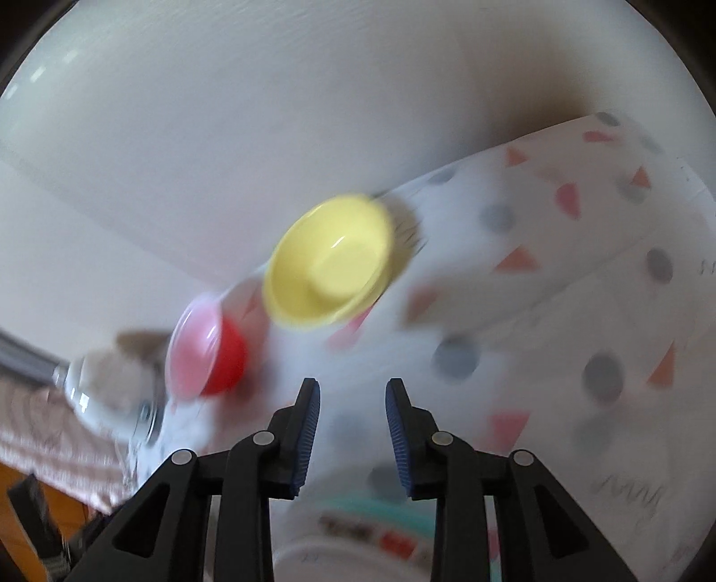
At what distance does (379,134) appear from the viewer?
0.221m

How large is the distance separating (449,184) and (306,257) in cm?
14.9

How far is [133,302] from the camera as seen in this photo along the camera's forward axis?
1.005ft

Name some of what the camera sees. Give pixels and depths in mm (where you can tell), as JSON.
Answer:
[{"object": "yellow bowl", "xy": [329, 264], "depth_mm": 255}, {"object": "red bowl", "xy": [208, 352]}]

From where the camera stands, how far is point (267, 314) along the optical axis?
0.276 meters

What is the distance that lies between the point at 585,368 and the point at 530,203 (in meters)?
0.131

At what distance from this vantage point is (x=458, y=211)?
8.09 inches

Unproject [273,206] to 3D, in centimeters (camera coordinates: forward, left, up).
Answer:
(26.4, 8.4, 10.8)

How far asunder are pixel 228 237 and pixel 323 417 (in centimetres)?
21.7

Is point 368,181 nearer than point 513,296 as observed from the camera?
No

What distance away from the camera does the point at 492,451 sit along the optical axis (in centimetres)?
13.4

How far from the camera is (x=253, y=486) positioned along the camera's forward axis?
56mm

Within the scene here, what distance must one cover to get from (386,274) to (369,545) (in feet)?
0.608

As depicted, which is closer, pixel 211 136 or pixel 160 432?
pixel 211 136

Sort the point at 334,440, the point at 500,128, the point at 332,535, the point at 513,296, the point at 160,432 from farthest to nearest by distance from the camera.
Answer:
the point at 160,432 → the point at 500,128 → the point at 334,440 → the point at 513,296 → the point at 332,535

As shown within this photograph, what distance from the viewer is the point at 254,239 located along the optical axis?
293 millimetres

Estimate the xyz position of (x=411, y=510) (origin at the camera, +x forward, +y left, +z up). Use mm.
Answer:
(141, -38, -130)

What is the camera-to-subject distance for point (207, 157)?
196 millimetres
